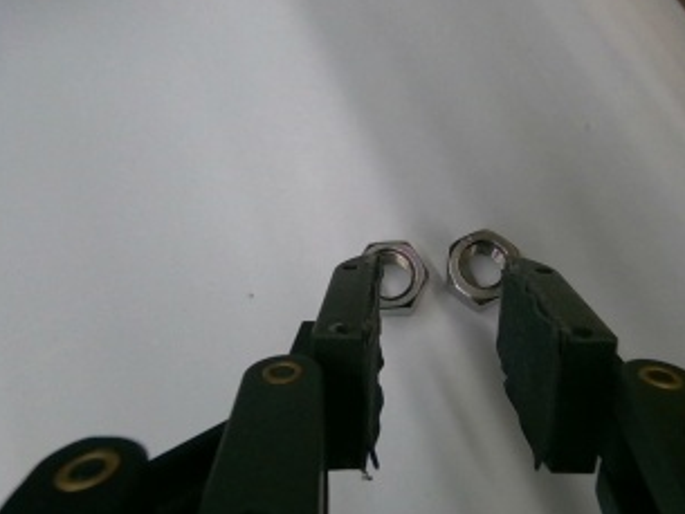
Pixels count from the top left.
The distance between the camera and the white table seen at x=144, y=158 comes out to 0.183m.
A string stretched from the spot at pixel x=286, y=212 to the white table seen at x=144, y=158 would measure 0.058m.
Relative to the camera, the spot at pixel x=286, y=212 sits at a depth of 0.168m.
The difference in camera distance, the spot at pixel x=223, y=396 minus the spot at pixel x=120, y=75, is -0.042m.
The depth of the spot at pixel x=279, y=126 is 0.178m.
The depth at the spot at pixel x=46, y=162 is 0.189m.
